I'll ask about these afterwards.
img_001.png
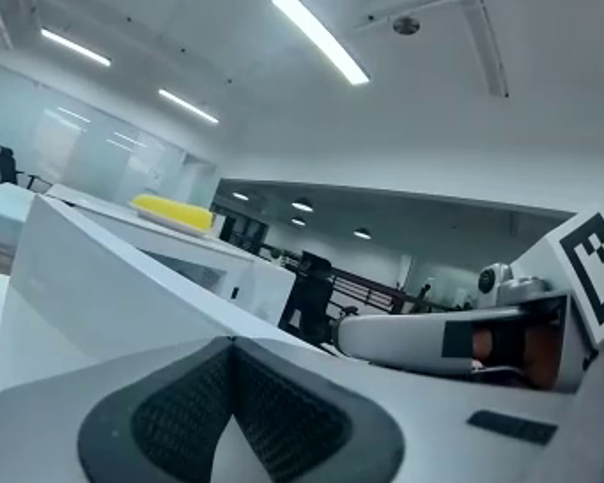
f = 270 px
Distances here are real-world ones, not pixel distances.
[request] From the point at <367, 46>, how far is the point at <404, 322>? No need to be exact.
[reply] Just about 3.7 m.
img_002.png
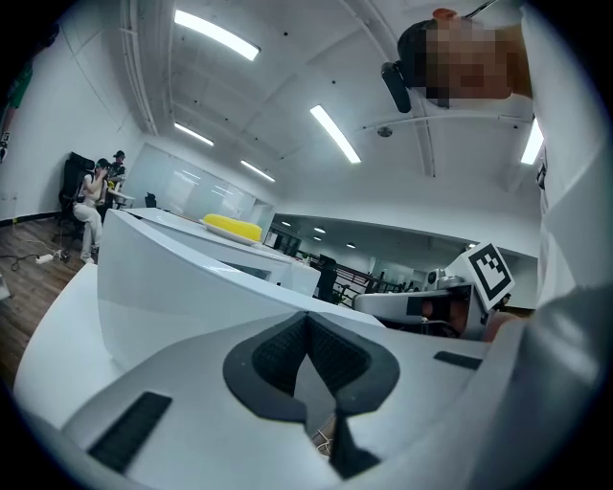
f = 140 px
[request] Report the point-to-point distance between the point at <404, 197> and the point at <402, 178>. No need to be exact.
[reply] About 0.5 m apart.
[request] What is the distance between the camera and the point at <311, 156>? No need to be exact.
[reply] The depth is 3.9 m.
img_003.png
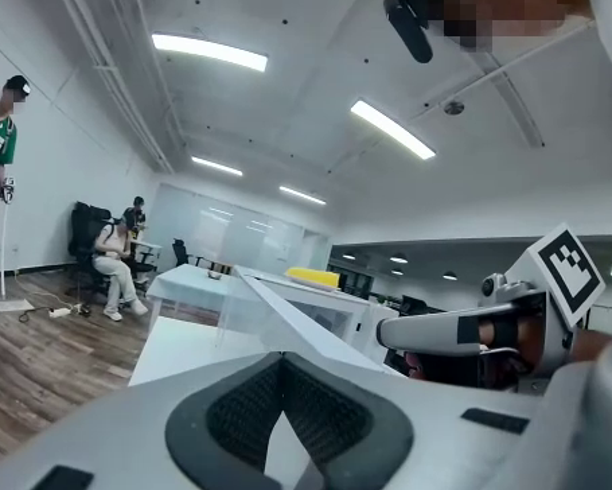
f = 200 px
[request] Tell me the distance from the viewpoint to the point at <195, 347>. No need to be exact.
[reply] Somewhere near 0.5 m.
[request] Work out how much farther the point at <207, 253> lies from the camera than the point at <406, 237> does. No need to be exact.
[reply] Approximately 1.1 m.
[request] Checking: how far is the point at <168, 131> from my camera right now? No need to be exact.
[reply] Its depth is about 3.8 m.
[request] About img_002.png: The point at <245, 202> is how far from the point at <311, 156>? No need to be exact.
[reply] Roughly 2.8 m.
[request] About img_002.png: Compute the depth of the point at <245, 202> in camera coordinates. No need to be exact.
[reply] 5.0 m.
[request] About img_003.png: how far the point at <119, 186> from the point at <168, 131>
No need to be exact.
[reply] About 1.8 m apart.
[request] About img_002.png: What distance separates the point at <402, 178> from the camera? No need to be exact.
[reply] The point at <402, 178> sits about 2.8 m away.
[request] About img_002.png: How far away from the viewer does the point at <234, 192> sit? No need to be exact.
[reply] Roughly 4.7 m.
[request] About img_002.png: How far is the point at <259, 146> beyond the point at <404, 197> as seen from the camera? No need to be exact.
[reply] The point at <259, 146> is 1.4 m farther back.
